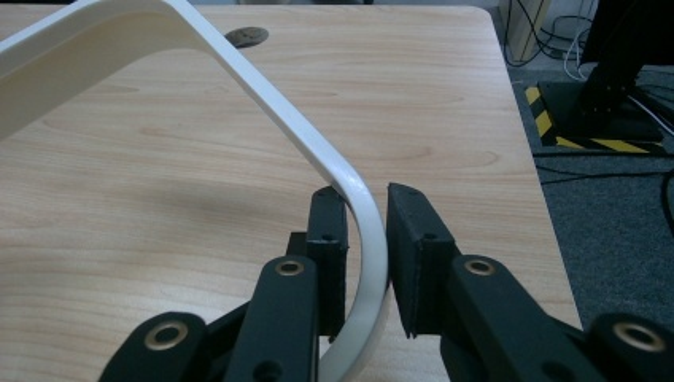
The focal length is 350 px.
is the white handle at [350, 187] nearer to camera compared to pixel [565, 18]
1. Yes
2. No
1

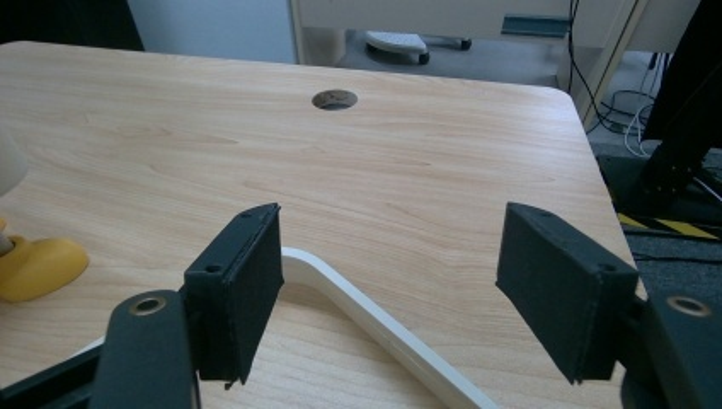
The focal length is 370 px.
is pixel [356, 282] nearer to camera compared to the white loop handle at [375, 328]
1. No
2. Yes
1

